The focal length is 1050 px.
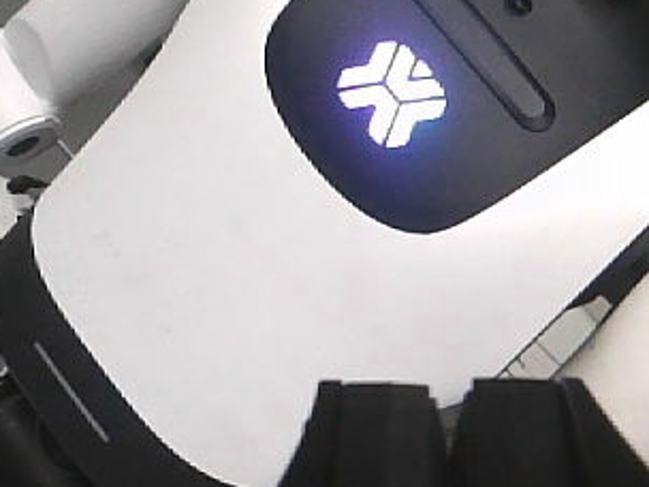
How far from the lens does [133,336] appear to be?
653 mm

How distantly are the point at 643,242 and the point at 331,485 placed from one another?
547 millimetres

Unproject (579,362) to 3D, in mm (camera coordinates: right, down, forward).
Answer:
(157, 74, 643)

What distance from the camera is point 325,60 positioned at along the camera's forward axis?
23.16 inches

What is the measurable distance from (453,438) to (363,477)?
0.015 metres

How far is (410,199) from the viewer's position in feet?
1.891

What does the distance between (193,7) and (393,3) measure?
14.9cm

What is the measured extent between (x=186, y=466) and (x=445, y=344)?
17.7 centimetres

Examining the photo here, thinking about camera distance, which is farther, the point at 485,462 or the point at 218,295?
the point at 218,295

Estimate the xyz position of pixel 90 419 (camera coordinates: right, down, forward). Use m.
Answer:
(-0.141, 0.107, 0.673)

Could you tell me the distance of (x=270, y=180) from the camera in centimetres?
60.2

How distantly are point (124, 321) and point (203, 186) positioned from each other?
0.098 metres

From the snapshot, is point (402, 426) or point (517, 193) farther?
point (517, 193)

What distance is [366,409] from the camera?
11.4cm

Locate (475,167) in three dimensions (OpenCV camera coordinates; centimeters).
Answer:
(8.3, -4.2, 57.3)

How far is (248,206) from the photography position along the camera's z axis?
23.99 inches

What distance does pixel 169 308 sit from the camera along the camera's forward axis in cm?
64.0

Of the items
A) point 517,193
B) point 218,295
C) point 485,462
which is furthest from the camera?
point 218,295

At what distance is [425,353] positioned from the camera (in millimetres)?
617

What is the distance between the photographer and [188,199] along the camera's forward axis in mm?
627

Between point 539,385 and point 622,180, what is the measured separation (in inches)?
19.41

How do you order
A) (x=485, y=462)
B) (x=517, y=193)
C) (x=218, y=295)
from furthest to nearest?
1. (x=218, y=295)
2. (x=517, y=193)
3. (x=485, y=462)

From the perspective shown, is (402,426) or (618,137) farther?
(618,137)
